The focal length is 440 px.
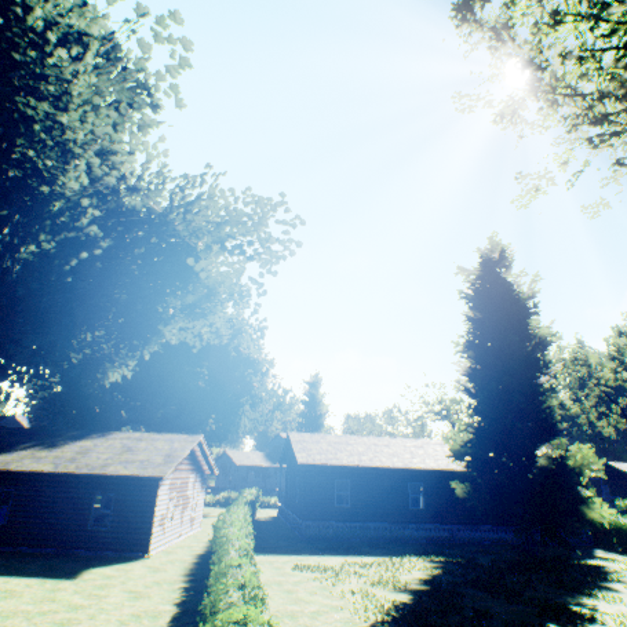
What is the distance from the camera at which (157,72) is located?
1976 centimetres

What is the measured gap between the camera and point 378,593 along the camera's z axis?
16.8m

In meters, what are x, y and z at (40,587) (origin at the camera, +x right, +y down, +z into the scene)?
(-9.40, 9.39, 15.46)

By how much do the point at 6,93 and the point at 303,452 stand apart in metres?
25.1

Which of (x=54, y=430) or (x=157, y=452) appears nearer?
(x=157, y=452)

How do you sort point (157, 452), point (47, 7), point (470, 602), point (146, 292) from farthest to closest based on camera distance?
point (157, 452)
point (146, 292)
point (470, 602)
point (47, 7)

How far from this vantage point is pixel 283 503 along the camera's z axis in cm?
3945

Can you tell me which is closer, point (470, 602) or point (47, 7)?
point (47, 7)

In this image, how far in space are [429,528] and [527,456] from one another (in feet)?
25.9

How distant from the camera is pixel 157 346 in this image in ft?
70.4

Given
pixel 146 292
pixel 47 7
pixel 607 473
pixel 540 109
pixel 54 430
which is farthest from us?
pixel 607 473

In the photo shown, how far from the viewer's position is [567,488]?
83.2ft

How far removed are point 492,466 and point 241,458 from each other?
174 feet

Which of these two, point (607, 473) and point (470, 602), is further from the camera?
point (607, 473)

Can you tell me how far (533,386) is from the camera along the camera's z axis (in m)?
27.7

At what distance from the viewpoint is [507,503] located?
83.5 ft

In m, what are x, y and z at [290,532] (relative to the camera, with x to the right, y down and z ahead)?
(-1.65, 15.09, 31.28)

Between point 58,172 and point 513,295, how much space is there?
26.9 m

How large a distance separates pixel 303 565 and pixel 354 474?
9724 mm

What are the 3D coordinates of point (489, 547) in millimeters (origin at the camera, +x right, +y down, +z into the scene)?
(11039, 14616, 28602)

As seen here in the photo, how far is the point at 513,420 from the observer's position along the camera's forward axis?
29319 mm

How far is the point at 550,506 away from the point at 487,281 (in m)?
14.5

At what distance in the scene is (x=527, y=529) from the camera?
26.7 meters
